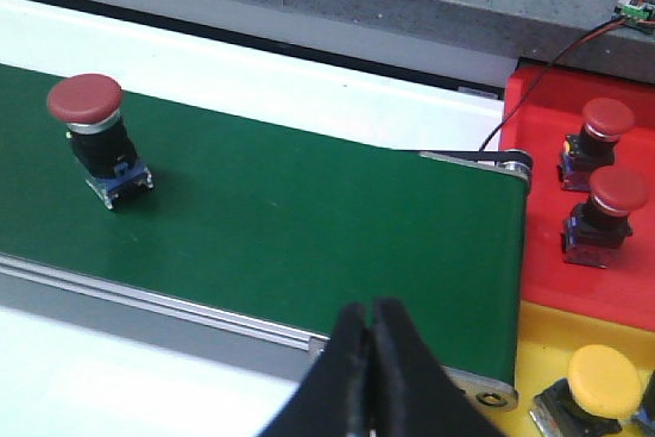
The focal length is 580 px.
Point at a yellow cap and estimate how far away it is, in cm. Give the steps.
Location: (603, 379)
Edges: (568, 375), (641, 387)
Size in pixels = sqrt((641 - 568)^2 + (387 - 375)^2) = 74 px
True size: about 3.6 cm
Depth = focal length * true size / size in pixels = 580 * 3.6 / 74 = 28.2 cm
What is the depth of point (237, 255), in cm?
34.2
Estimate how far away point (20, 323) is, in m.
0.38
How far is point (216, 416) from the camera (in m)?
0.35
